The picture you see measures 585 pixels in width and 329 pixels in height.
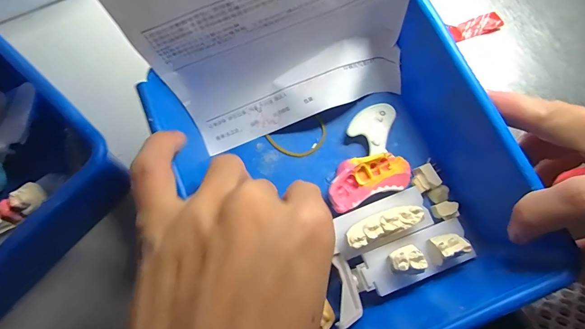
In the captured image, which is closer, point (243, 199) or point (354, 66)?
point (243, 199)

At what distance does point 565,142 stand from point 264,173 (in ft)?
0.522

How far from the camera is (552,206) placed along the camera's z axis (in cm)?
14.5

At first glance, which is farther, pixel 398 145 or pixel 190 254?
pixel 398 145

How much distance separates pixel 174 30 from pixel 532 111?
0.171 metres

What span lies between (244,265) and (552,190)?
0.131 m

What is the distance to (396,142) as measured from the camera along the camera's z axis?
0.229 m

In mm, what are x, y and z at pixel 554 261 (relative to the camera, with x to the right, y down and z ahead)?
(118, 44, 157)

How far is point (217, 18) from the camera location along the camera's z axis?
6.57 inches

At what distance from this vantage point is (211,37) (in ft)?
0.579

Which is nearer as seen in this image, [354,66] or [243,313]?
[243,313]

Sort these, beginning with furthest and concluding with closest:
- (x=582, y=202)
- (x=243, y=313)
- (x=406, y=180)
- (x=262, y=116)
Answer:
1. (x=262, y=116)
2. (x=406, y=180)
3. (x=582, y=202)
4. (x=243, y=313)

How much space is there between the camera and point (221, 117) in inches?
9.06

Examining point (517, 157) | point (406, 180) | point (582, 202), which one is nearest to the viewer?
point (582, 202)

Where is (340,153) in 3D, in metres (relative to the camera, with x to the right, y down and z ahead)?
(0.031, -0.007, 0.228)

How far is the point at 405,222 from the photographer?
0.644 ft

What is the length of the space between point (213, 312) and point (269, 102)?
149mm

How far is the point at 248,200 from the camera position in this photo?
122 mm

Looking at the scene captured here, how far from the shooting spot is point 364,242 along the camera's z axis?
193 millimetres

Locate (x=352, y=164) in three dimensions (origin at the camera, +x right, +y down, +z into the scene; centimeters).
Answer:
(3.6, 0.0, 21.0)

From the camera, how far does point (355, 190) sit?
0.702ft

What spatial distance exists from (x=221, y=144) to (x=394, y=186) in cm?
11.3

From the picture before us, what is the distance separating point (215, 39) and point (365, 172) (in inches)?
4.54
